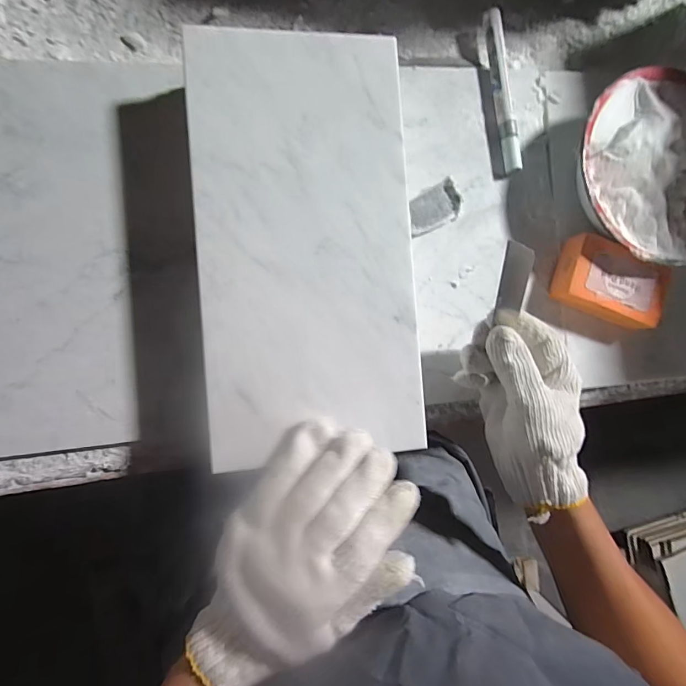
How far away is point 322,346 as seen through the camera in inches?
10.91

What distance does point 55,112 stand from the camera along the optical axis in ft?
1.014

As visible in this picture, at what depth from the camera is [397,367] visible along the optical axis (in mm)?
286

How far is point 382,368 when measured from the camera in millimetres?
283

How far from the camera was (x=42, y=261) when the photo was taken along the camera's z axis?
1.002 ft

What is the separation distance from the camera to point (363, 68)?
28.5 cm

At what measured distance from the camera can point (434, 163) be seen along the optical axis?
1.172ft

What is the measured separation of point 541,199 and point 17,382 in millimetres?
472

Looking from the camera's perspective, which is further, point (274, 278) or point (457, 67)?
point (457, 67)

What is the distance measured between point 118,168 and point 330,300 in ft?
0.679

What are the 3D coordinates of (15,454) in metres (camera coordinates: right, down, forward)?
(-0.248, 0.085, 0.297)

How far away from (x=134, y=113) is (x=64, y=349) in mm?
198

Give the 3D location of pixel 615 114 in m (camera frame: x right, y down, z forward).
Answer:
(0.229, -0.192, 0.330)

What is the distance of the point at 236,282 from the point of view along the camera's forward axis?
0.268m

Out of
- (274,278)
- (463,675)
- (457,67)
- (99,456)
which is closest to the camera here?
(463,675)

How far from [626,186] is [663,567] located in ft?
4.027

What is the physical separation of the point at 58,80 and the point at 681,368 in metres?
0.625

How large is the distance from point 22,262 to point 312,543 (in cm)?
30.1

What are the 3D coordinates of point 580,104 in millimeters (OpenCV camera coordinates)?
(229, -230, 377)

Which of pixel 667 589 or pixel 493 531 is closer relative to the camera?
pixel 493 531

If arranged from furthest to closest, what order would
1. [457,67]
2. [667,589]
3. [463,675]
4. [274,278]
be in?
[667,589] > [457,67] > [274,278] > [463,675]

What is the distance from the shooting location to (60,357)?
0.991 feet

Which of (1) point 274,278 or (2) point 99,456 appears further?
(2) point 99,456
